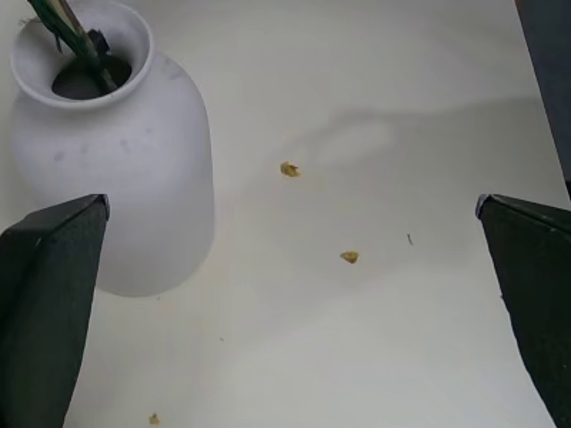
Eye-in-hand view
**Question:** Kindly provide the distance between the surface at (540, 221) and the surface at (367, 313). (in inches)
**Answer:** ~8.1 inches

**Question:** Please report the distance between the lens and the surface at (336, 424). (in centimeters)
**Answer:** ~26.3 centimeters

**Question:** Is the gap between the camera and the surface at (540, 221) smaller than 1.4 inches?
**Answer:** Nope

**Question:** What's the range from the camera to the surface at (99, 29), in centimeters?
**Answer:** ~18.4 centimeters

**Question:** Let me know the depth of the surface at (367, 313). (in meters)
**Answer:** ~0.286 meters

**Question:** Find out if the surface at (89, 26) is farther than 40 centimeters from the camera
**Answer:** Nope

